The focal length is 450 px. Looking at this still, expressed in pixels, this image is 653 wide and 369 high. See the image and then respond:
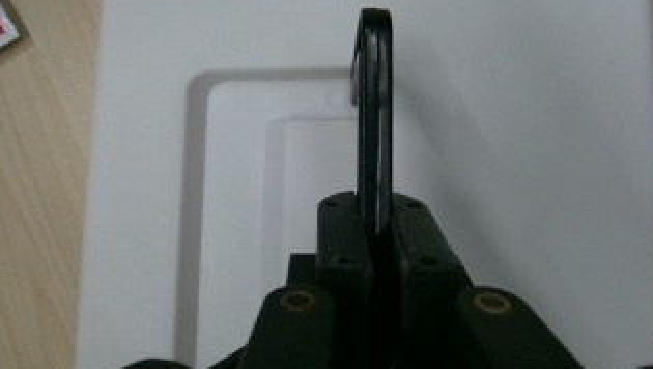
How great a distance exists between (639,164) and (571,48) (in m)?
0.049

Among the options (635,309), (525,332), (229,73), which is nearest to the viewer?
(525,332)

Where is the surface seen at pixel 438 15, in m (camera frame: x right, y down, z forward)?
(0.043, -0.066, 0.176)

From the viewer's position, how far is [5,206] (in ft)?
0.604

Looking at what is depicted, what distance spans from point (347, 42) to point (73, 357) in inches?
6.43

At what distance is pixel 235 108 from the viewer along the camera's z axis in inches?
7.06

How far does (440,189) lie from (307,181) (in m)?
0.049

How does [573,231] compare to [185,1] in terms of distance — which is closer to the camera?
[573,231]

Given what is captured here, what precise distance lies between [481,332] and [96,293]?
159 millimetres

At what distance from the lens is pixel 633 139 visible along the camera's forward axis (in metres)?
0.162

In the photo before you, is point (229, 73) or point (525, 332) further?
point (229, 73)

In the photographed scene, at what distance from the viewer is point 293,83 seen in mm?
178

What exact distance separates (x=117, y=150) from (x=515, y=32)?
163 millimetres

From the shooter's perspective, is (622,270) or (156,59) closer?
(622,270)

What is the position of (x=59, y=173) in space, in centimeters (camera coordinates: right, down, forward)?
(-11.0, -0.5, 18.4)

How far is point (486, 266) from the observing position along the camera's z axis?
0.161 meters

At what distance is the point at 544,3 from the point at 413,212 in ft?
0.413

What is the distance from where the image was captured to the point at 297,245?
0.169m

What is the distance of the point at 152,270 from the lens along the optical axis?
17.3cm

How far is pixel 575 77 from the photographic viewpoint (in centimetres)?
16.8

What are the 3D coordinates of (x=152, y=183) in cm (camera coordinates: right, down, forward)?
(-6.9, 0.0, 17.8)

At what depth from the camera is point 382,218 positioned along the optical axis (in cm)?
9.1

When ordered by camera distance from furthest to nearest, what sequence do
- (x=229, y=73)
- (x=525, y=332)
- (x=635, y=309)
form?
(x=229, y=73), (x=635, y=309), (x=525, y=332)
